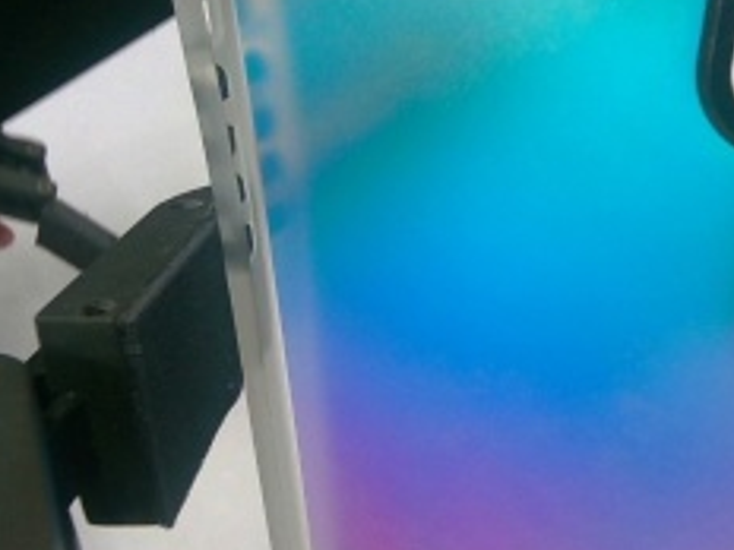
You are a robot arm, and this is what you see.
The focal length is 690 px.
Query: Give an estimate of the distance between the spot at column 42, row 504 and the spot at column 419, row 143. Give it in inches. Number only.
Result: 1.8
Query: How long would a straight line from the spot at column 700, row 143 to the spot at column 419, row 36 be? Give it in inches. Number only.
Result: 1.1
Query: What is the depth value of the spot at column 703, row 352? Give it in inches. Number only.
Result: 2.9
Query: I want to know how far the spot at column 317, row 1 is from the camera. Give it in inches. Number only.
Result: 2.4
